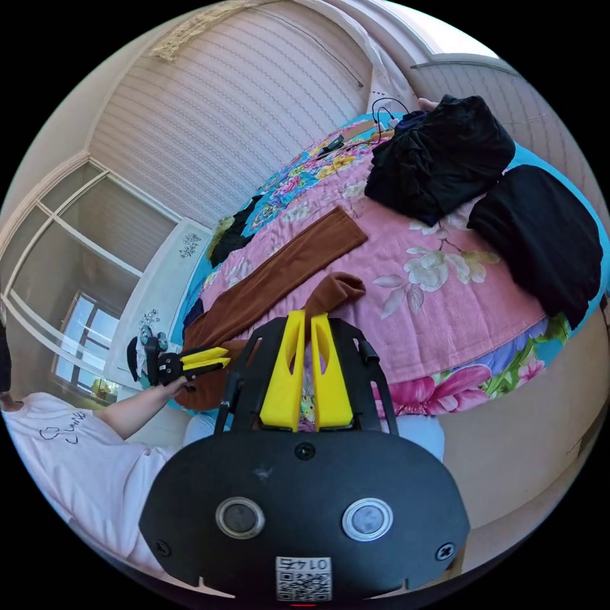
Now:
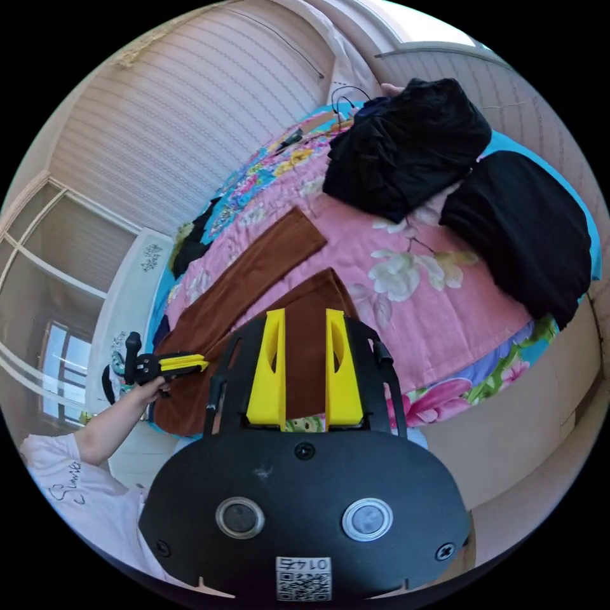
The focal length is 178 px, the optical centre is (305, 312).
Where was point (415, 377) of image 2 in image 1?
[441, 359]
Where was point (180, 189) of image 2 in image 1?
[222, 184]
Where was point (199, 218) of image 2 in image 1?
[240, 213]
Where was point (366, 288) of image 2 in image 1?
[402, 278]
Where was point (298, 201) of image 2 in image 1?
[341, 202]
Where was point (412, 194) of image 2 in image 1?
[445, 201]
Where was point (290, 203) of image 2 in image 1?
[333, 203]
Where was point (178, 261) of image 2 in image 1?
[217, 251]
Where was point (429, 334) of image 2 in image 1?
[454, 321]
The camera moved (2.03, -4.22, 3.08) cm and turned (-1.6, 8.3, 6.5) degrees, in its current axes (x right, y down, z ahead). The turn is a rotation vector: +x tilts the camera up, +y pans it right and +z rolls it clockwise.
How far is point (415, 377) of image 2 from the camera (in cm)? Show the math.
In image 1: (441, 359)
Lens distortion: too large to triangulate
Depth by eye ~ 18.8 cm
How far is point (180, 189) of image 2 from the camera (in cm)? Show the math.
In image 1: (222, 184)
Lens distortion: too large to triangulate
Depth by eye ~ 120.5 cm
